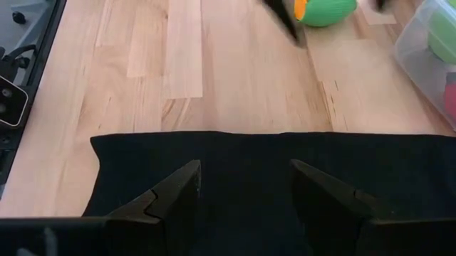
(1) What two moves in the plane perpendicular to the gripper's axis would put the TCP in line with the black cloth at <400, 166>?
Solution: Right by 16.0 cm, down by 5.8 cm.
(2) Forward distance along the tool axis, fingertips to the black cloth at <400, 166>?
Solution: Approximately 10.3 cm.
